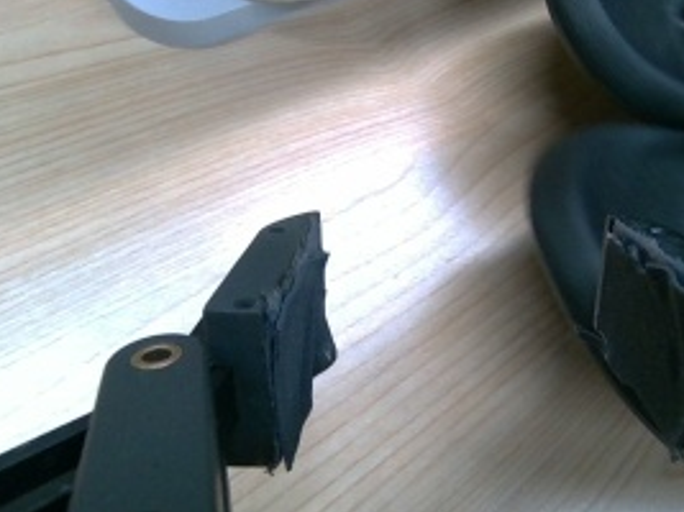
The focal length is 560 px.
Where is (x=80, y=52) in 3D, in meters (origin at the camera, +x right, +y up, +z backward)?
(-0.081, 0.064, -0.183)

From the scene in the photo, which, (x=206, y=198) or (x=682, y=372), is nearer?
(x=682, y=372)

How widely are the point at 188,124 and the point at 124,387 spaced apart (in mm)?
130

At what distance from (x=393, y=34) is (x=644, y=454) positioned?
17.2 centimetres

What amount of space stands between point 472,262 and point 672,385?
107 mm

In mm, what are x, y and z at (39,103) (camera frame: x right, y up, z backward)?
(-89, 45, -175)

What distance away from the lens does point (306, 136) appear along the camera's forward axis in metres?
0.187

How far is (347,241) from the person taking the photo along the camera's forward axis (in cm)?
17.6

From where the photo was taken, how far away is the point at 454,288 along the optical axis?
0.579 feet

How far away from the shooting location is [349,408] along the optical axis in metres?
0.157

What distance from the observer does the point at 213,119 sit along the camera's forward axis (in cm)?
18.3

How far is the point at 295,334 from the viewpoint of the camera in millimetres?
85

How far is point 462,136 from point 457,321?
0.229 ft

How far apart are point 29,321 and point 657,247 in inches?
5.81

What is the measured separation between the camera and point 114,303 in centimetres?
15.7

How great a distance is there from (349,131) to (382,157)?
0.047 ft

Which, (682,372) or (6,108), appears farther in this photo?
(6,108)

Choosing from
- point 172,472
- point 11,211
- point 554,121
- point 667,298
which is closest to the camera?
point 172,472

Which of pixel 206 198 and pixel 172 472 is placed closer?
pixel 172 472

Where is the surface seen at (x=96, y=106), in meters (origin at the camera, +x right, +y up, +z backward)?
(-0.074, 0.046, -0.178)

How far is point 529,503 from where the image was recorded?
15.6 centimetres

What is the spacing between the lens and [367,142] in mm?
191

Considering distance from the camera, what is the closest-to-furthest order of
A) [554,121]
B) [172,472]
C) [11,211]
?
[172,472] → [11,211] → [554,121]
